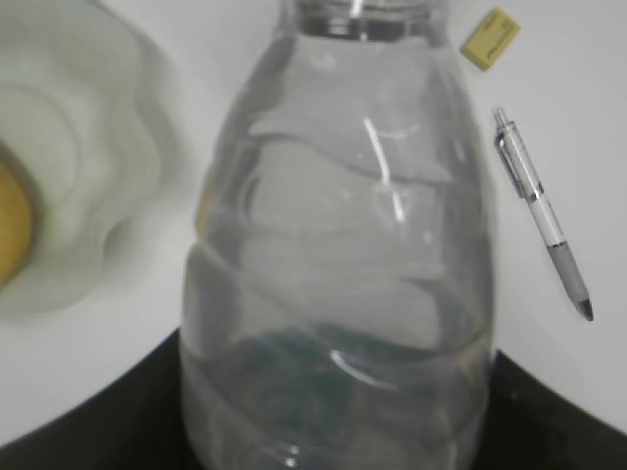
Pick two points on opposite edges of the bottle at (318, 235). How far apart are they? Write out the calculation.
Real span ≈ 19.2 cm
Edges: (198, 235), (490, 235)
Span in the image = 490 − 198 = 292 px
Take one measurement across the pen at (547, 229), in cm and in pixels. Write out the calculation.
Real span ≈ 15.0 cm
Edges: (494, 110), (587, 319)
Span in the image = √((587 − 494)² + (319 − 110)²) = 229 px
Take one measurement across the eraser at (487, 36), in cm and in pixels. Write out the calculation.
Real span ≈ 2.2 cm
Edges: (477, 28), (504, 49)
Span in the image = √((504 − 477)² + (49 − 28)²) = 34 px
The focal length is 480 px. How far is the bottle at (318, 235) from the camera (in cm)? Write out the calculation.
Distance = focal length × real span ÷ span in the image = 480 × 19.2 ÷ 292 = 31.6 cm
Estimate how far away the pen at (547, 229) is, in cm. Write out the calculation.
Distance = focal length × real span ÷ span in the image = 480 × 15.0 ÷ 229 = 31.4 cm
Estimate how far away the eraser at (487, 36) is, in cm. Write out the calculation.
Distance = focal length × real span ÷ span in the image = 480 × 2.2 ÷ 34 = 31.1 cm
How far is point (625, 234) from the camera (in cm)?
32.3
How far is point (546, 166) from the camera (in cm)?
32.0
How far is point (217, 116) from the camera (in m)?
0.313
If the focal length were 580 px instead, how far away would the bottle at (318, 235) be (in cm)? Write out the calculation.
Distance = focal length × real span ÷ span in the image = 580 × 19.2 ÷ 292 = 38.1 cm
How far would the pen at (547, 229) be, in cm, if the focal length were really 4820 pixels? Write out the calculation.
Distance = focal length × real span ÷ span in the image = 4820 × 15.0 ÷ 229 = 315.7 cm
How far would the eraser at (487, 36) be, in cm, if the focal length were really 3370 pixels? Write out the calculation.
Distance = focal length × real span ÷ span in the image = 3370 × 2.2 ÷ 34 = 218.1 cm
